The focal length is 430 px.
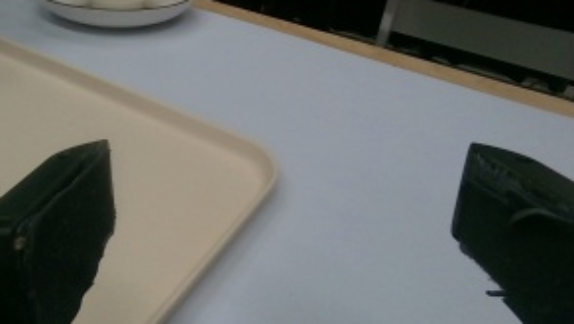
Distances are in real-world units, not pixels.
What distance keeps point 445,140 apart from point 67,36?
0.362 m

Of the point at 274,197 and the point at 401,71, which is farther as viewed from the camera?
the point at 401,71

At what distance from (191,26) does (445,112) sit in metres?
0.279

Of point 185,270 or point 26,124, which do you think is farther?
point 26,124

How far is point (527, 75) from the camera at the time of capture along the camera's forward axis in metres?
1.949

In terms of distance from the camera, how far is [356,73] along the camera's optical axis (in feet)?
1.401

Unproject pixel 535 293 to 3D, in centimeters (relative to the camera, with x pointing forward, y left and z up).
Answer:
(7.8, -4.2, -2.2)

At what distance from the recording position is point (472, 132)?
36.9cm

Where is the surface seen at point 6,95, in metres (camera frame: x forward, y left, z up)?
(0.298, 0.210, 0.050)

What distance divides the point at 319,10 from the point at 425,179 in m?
1.869

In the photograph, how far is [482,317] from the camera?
22.0cm

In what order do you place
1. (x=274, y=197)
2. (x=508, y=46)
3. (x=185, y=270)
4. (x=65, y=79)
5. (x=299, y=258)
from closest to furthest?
(x=185, y=270)
(x=299, y=258)
(x=274, y=197)
(x=65, y=79)
(x=508, y=46)

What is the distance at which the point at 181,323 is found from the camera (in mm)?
187

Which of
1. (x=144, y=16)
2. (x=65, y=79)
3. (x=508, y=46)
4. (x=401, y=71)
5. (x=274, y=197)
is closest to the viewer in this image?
(x=274, y=197)

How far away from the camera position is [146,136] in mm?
286

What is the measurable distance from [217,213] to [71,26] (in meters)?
0.310

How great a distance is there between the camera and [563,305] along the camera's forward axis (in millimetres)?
73

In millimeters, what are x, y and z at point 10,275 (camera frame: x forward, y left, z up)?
(60, 41, -17)

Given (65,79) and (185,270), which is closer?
(185,270)

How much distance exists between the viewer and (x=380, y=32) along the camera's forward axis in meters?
1.717

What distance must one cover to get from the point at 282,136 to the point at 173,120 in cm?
8.0

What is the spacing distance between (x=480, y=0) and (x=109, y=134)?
1.773m

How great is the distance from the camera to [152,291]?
0.195m
